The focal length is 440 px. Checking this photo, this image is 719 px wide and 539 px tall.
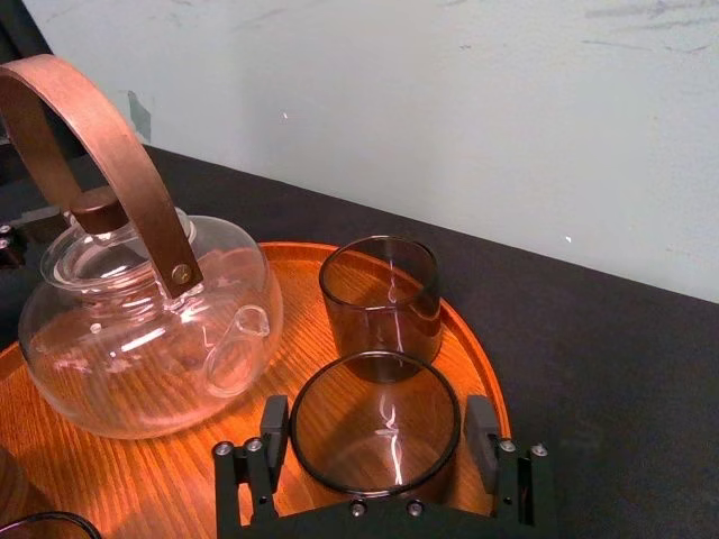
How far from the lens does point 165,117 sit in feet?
2.104

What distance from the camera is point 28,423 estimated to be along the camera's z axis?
273 mm

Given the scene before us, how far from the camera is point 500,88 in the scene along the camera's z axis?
31.1cm

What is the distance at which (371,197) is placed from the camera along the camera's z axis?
457 mm

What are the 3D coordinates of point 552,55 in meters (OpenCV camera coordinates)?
(0.121, -0.140, 0.278)

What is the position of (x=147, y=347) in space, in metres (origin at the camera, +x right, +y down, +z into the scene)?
(-0.105, 0.035, 0.216)

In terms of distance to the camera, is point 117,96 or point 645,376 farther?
point 117,96

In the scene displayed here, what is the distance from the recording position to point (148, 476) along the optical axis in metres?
0.231

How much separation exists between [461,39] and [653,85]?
127 mm

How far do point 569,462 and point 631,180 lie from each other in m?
0.188

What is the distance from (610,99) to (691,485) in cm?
21.7

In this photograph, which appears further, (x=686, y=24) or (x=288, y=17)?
(x=288, y=17)

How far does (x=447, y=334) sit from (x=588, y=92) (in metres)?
0.177

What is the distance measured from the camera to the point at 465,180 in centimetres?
37.1

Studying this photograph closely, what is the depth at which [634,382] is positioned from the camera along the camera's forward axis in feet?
0.799

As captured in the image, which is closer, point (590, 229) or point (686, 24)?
point (686, 24)

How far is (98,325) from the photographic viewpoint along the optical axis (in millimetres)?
215

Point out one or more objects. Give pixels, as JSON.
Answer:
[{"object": "smoky glass", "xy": [379, 393]}, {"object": "brown hoop handle", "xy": [135, 179]}]
